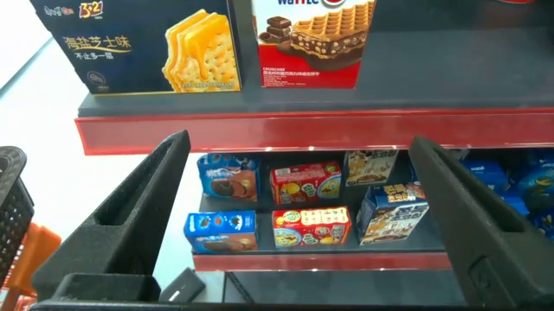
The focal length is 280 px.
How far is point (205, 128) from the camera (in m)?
0.279
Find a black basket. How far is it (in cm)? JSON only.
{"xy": [18, 195], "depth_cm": 31.4}
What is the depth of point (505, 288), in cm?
7.3
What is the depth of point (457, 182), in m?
0.097
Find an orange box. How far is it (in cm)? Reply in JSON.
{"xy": [314, 225], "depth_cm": 52.0}
